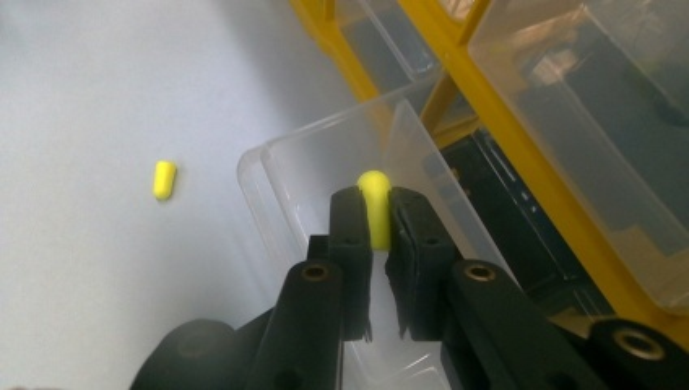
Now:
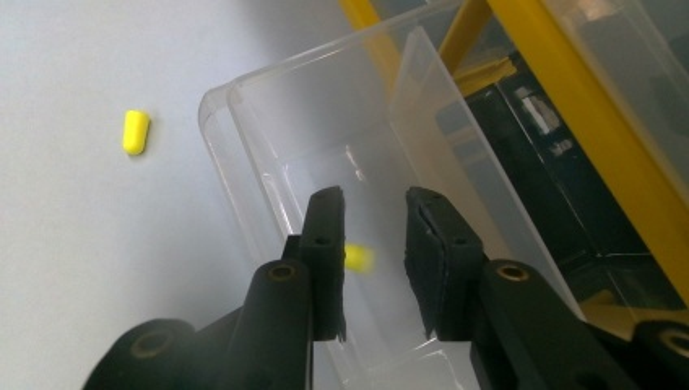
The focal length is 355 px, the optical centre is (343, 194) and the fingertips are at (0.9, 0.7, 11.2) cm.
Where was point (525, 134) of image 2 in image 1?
[498, 176]
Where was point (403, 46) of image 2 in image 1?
[393, 113]
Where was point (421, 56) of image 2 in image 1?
[407, 119]
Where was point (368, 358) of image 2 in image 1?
[370, 374]
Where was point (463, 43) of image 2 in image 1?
[440, 108]
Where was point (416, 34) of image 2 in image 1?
[403, 105]
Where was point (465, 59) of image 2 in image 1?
[442, 121]
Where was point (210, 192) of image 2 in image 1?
[228, 231]
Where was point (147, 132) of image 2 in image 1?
[174, 180]
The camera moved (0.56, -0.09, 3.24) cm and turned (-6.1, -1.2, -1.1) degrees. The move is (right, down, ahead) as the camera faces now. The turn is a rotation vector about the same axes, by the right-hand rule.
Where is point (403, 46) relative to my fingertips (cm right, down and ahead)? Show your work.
Match in image 1: (393, 113)
Lens distortion: small
Without the rotation = (393, 113) rotated by (6.1, 1.2, 1.1) degrees = (404, 73)
Shift in y = 73 - 46 = 27 px
Pixels from centre = 73 - 194 = -121 px
Depth = (focal length · move down - pixels from centre · move ahead) / shift = (355 · (-0.09) - (-121) · 3.24) / 27 = (-31.95 - (-392.04)) / 27 = 360.09 / 27 = 13.3 cm
Right of the camera = (x - centre x) · depth / focal length = (403 - 343) · 13.3 / 355 = 2.2 cm
Down from the camera = (y - centre y) · depth / focal length = (46 - 194) · 13.3 / 355 = -5.5 cm
From the fingertips = (right, down, depth) - fingertips = (2.2, -5.5, 13.3) - (0.9, 0.7, 11.2) = (1.3, -6.2, 2.1) cm
If I closed now, would that point be between the fingertips? no
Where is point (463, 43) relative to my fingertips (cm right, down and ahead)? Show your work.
Match in image 1: (440, 108)
Lens distortion: small
Without the rotation = (440, 108) rotated by (6.1, 1.2, 1.1) degrees = (453, 68)
Shift in y = 68 - 43 = 25 px
Pixels from centre = 68 - 194 = -126 px
Depth = (focal length · move down - pixels from centre · move ahead) / shift = (355 · (-0.09) - (-126) · 3.24) / 25 = (-31.95 - (-408.24)) / 25 = 376.29 / 25 = 15.1 cm
Right of the camera = (x - centre x) · depth / focal length = (463 - 343) · 15.1 / 355 = 5.1 cm
Down from the camera = (y - centre y) · depth / focal length = (43 - 194) · 15.1 / 355 = -6.4 cm
From the fingertips = (right, down, depth) - fingertips = (5.1, -6.4, 15.1) - (0.9, 0.7, 11.2) = (4.2, -7.1, 3.9) cm
If I closed now, would that point be between the fingertips? no
